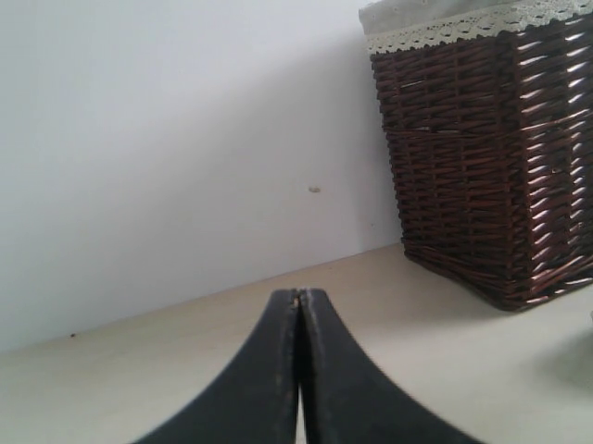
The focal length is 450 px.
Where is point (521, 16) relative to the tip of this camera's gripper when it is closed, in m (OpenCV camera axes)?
(0.195, -0.193, 0.280)

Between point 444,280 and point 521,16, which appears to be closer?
point 521,16

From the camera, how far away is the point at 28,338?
26.39 inches

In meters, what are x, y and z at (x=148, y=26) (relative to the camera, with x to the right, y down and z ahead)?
(-0.189, -0.228, 0.597)

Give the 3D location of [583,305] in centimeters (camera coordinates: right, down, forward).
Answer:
(30.2, 10.9, 48.3)

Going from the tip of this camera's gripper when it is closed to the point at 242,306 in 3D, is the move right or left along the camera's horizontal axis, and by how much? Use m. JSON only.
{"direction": "left", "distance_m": 0.076}

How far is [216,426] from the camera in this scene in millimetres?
62

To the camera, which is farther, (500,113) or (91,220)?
(91,220)

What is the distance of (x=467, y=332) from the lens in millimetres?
482

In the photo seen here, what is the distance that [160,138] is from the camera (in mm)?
634

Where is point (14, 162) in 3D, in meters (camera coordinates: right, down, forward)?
(-0.370, -0.052, 0.608)

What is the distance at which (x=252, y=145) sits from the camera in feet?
2.165

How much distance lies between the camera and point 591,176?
0.483 meters

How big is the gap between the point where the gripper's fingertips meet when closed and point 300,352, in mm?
21

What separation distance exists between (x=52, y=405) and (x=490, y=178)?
544 mm

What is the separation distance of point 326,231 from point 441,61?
0.321m

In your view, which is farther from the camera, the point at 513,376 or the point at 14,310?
the point at 14,310

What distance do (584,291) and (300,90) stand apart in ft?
1.408

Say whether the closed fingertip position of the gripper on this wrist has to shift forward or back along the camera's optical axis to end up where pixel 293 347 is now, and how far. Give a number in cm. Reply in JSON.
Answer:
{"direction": "back", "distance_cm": 3.0}

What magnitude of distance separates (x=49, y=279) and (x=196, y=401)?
67.9 cm

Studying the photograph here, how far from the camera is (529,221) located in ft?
1.536

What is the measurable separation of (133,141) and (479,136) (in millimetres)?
440

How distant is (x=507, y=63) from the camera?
1.379 feet

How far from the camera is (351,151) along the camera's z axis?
2.264 feet
